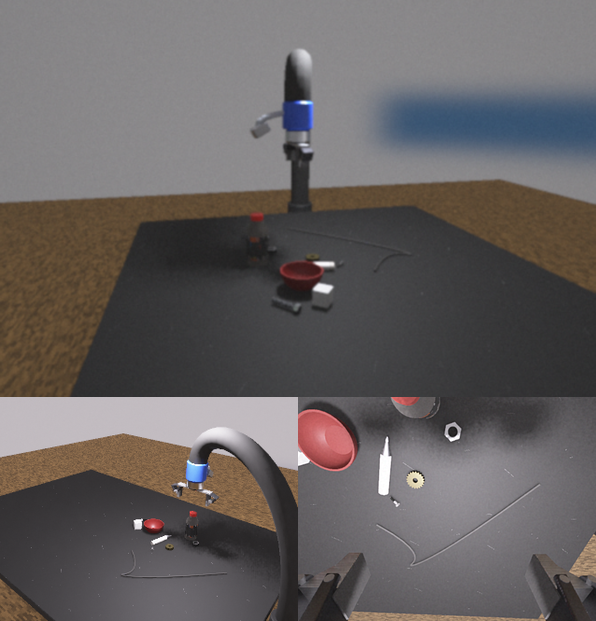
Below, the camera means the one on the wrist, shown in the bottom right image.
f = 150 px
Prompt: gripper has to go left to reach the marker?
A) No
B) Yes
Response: B) Yes

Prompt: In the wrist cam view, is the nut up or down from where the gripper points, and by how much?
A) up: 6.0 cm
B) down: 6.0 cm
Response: A) up: 6.0 cm

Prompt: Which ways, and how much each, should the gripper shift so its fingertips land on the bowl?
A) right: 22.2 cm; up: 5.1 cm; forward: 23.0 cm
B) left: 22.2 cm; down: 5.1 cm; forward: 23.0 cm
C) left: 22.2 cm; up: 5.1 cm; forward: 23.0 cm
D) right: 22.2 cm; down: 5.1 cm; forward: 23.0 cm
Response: C) left: 22.2 cm; up: 5.1 cm; forward: 23.0 cm

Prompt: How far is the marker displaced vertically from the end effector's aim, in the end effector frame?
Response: Up: 0.3 cm

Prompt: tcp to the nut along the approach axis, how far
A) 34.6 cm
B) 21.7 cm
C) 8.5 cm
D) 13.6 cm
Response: B) 21.7 cm

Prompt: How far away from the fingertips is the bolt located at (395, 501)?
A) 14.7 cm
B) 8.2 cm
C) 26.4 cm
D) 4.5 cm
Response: C) 26.4 cm

